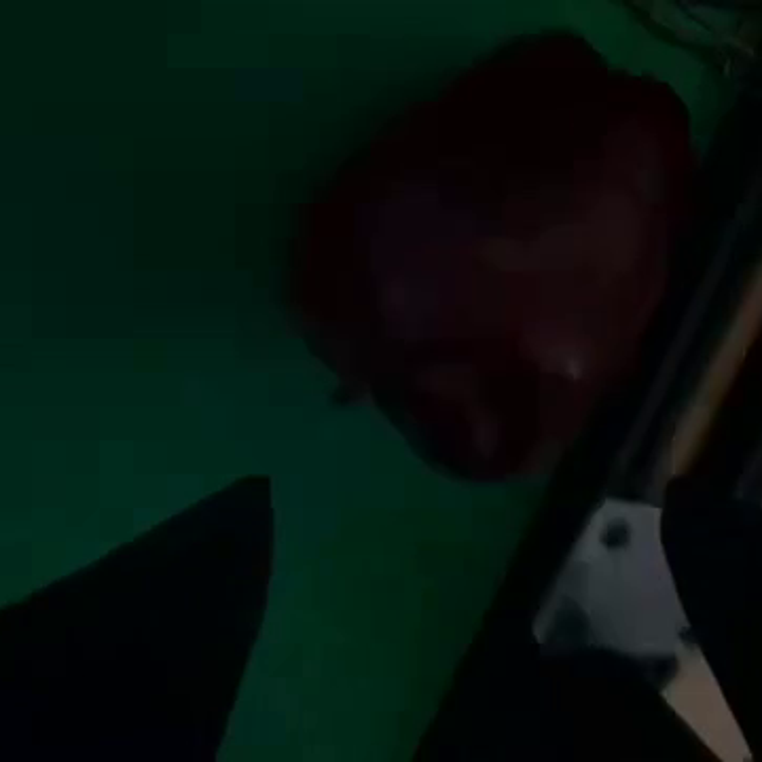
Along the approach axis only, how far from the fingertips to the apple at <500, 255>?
3.6 cm.

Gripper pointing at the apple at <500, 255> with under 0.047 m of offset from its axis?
Yes.

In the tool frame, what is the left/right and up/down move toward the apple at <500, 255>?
0.7 cm right / 3.2 cm up.

